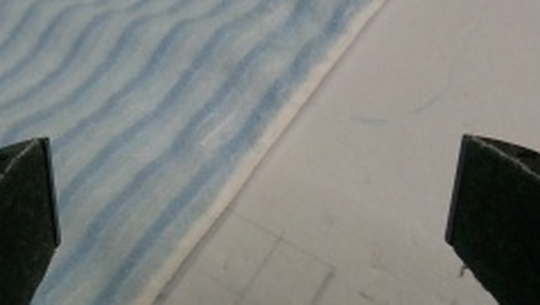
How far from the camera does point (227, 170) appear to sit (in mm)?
183

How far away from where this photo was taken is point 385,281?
0.159 metres

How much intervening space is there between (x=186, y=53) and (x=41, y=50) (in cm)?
7.1

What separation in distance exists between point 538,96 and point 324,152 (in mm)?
91

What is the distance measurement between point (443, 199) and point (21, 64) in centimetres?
18.9

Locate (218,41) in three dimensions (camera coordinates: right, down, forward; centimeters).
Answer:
(-2.5, -5.2, 22.8)

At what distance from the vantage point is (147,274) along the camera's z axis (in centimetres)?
15.7

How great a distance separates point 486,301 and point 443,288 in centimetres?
1.2

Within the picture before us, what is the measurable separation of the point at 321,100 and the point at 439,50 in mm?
60

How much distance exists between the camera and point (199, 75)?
214mm

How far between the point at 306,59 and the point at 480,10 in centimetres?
8.9

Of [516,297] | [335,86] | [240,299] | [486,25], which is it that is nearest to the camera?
[516,297]

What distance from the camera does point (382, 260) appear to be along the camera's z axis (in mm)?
164

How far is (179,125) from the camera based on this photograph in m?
0.196

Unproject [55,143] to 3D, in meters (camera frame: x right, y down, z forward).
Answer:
(-0.087, -0.004, 0.189)

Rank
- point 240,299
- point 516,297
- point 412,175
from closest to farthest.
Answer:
point 516,297
point 240,299
point 412,175

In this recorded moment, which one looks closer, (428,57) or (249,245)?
(249,245)

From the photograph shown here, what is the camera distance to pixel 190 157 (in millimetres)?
187

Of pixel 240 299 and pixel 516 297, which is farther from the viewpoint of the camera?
pixel 240 299

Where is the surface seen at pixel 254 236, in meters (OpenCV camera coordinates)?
(-0.006, 0.028, 0.167)

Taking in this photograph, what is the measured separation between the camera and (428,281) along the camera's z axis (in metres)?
0.160

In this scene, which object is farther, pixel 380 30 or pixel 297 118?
pixel 380 30

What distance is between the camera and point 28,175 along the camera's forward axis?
0.278 feet
